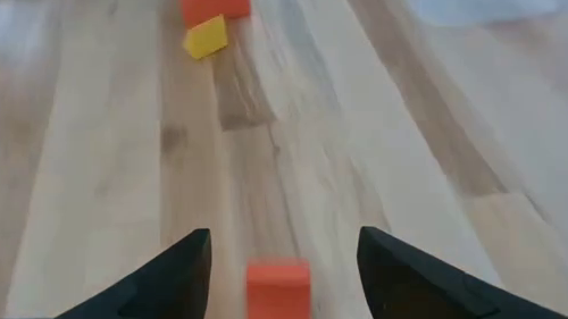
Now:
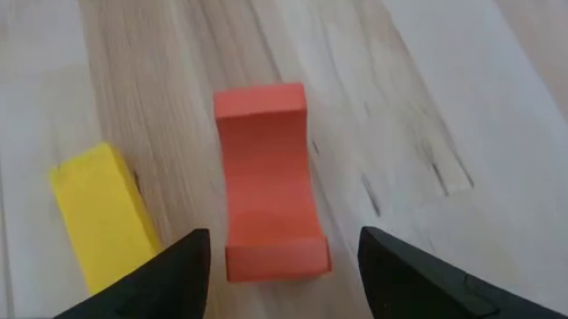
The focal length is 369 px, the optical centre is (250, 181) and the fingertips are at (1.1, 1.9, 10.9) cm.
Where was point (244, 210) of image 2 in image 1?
out of view
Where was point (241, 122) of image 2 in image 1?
[263, 288]
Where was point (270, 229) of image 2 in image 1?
out of view
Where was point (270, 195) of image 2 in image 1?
out of view
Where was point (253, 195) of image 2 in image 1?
out of view
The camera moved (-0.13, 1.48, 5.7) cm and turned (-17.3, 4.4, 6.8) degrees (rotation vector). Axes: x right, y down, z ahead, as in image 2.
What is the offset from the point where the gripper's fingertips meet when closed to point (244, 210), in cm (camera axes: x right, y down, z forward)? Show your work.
Match in image 1: out of view, so can't triangulate
Estimated depth ≈ 12.9 cm
Right of the camera = (x - centre x) · depth / focal length = (244 - 250) · 12.9 / 369 = -0.2 cm
Down from the camera = (y - centre y) · depth / focal length = (210 - 181) · 12.9 / 369 = 1.0 cm
Offset = (right, down, depth) - fingertips = (-0.2, 1.0, 12.9) - (1.1, 1.9, 10.9) = (-1.3, -0.9, 2.0) cm
Between the fingers? no
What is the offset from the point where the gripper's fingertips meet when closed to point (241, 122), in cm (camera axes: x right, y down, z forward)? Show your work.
Match in image 1: (263, 288)
Lens distortion: small
Without the rotation = (263, 288) rotated by (17.3, -4.4, -6.8) degrees = (240, 173)
Shift in y = 173 - 122 = 51 px
Pixels from centre = 173 - 181 = -8 px
Depth = (focal length · move down - pixels from centre · move ahead) / shift = (369 · 1.48 - (-8) · 5.7) / 51 = (546.12 - (-45.6)) / 51 = 591.72 / 51 = 11.6 cm
Right of the camera = (x - centre x) · depth / focal length = (241 - 250) · 11.6 / 369 = -0.3 cm
Down from the camera = (y - centre y) · depth / focal length = (122 - 181) · 11.6 / 369 = -1.9 cm
Offset = (right, down, depth) - fingertips = (-0.3, -1.9, 11.6) - (1.1, 1.9, 10.9) = (-1.4, -3.8, 0.7) cm
Between the fingers? no
